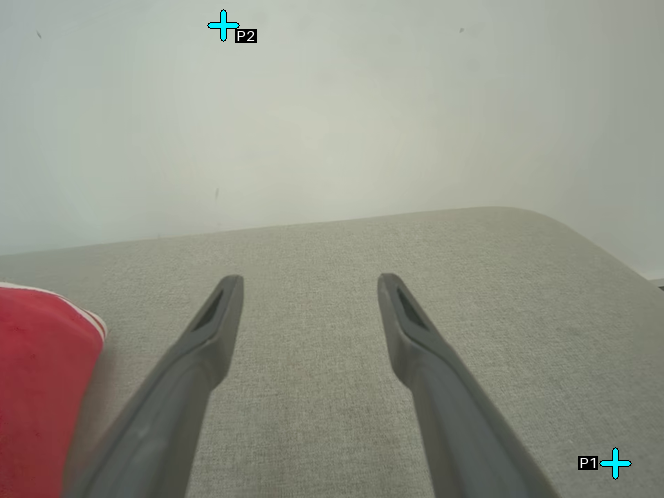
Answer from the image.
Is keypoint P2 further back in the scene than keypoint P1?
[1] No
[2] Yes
2
